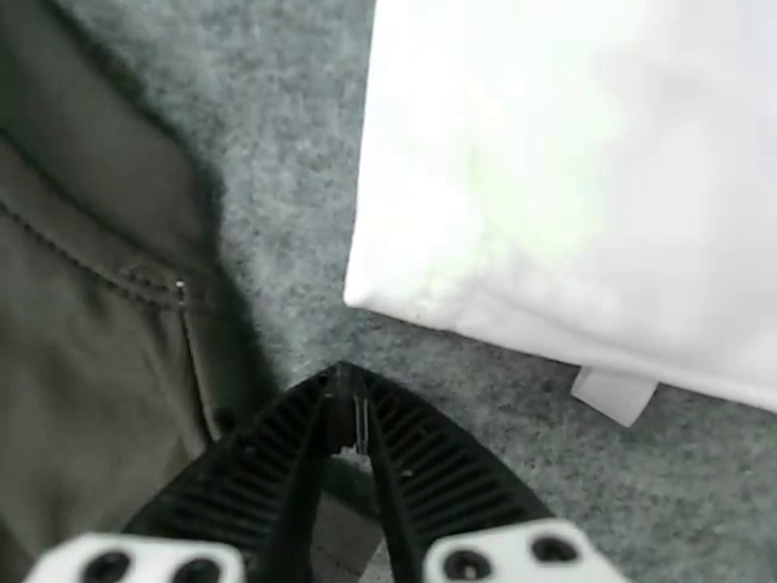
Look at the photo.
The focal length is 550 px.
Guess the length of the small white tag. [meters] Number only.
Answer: 0.016
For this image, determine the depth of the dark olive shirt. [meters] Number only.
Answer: 0.101
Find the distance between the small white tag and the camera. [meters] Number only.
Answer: 0.114
